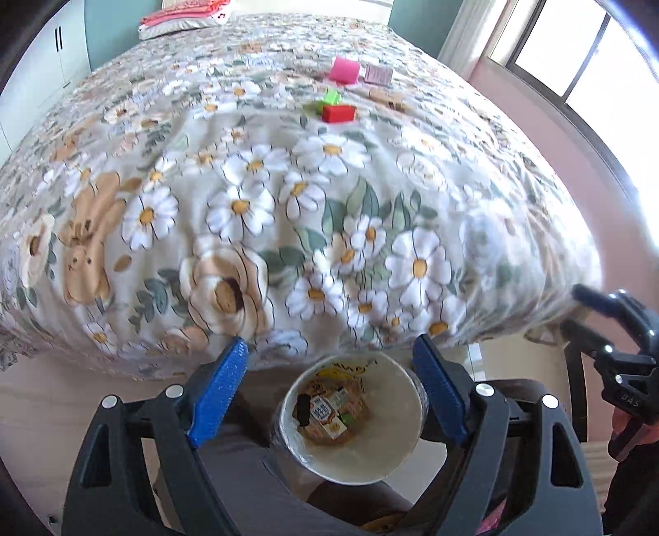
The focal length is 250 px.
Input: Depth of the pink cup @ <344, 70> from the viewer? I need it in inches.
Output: Around 14.7 inches.
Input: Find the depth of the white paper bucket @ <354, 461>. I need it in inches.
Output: Around 16.4 inches.
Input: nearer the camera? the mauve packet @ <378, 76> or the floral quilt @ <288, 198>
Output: The floral quilt.
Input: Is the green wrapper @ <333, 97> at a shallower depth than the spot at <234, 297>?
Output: No.
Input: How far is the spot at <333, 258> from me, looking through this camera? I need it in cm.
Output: Around 21.5 centimeters.
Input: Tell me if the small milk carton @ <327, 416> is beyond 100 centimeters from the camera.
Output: No.
